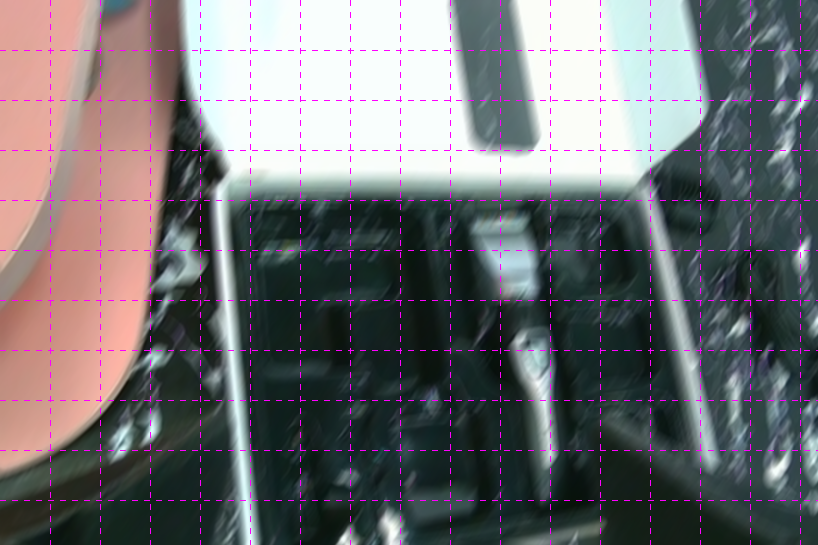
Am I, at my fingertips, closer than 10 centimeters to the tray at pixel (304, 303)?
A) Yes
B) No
B) No
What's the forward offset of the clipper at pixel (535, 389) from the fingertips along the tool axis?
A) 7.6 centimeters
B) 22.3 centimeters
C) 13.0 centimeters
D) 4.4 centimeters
C) 13.0 centimeters
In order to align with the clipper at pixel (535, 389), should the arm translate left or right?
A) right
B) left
A) right
